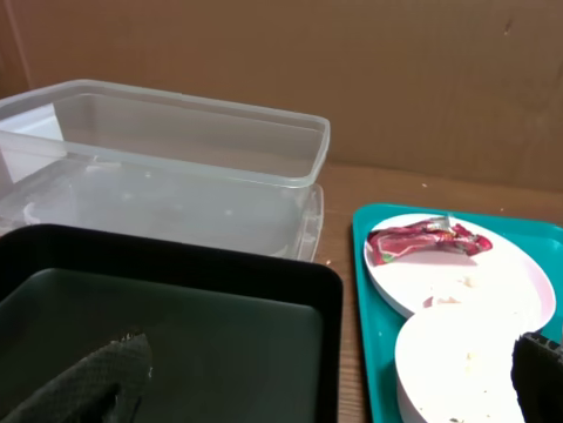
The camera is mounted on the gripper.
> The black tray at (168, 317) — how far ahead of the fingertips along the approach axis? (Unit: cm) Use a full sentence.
The approach depth from the fingertips to the black tray at (168, 317) is about 16.1 cm.
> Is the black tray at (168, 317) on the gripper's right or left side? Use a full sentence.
The black tray at (168, 317) lies to the gripper's left.
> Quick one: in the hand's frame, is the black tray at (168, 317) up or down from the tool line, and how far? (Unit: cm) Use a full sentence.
For the arm to point straight at the black tray at (168, 317), its up/down shift in gripper coordinates is 13.3 cm down.
